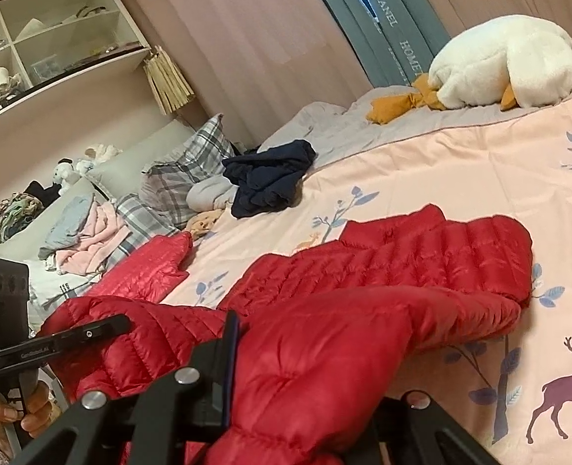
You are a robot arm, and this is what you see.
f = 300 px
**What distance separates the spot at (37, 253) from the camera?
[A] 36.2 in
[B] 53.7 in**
[A] 36.2 in

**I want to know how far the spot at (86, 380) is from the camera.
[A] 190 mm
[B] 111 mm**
[A] 190 mm

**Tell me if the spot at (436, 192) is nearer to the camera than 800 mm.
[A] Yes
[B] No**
[A] Yes

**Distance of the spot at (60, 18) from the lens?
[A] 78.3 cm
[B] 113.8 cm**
[B] 113.8 cm

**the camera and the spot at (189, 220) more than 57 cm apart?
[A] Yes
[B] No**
[A] Yes

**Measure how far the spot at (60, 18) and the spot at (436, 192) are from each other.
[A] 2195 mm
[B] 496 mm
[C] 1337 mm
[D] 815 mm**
[A] 2195 mm

